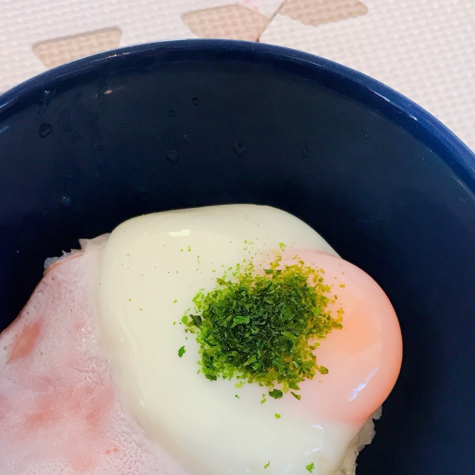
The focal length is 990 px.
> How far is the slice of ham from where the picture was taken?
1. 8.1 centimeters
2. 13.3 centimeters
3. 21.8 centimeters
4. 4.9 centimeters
3
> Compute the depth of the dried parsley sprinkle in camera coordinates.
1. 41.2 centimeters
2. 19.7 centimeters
2
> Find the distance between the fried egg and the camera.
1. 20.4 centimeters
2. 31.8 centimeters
1
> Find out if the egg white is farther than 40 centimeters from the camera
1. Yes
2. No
2
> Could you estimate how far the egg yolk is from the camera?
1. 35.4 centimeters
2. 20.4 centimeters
2
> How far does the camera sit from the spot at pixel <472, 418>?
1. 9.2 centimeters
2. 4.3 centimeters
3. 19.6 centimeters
3
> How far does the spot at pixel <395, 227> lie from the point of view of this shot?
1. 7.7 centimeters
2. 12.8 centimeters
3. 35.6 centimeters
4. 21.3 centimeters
4
